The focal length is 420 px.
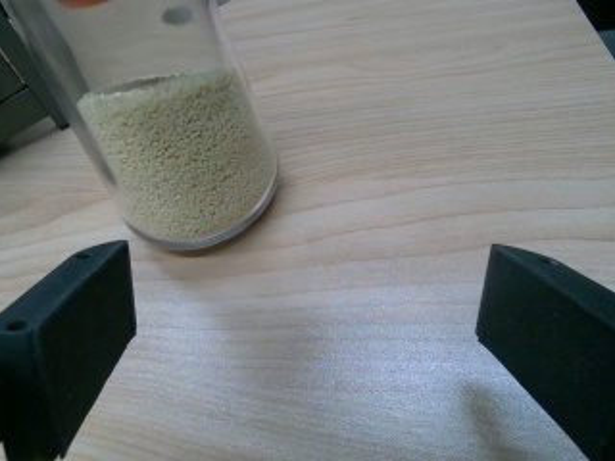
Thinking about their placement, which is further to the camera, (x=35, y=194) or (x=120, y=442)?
(x=35, y=194)

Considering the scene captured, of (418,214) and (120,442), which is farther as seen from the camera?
(418,214)

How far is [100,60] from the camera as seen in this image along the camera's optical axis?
113mm

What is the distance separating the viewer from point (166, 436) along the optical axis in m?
0.118

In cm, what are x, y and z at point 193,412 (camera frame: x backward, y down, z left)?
(-12.2, 5.5, 3.4)

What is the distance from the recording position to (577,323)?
71 millimetres

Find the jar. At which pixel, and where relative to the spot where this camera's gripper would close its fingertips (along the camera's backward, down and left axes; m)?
(170, 145), offset (-0.018, -0.034, 0.042)

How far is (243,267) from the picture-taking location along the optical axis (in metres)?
0.157

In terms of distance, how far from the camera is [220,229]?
154 millimetres

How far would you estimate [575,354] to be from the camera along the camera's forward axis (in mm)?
72

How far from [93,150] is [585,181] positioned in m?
0.174

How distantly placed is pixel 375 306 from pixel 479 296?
1.24 inches

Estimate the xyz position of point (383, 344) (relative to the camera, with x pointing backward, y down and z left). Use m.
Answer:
(-0.128, 0.034, -0.022)

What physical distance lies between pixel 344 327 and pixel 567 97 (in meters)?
0.147

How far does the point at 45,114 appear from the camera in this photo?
24.5cm

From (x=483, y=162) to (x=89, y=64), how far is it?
0.481 ft

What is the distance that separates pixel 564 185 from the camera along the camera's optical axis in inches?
6.26

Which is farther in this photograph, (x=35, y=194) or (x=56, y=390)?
(x=35, y=194)
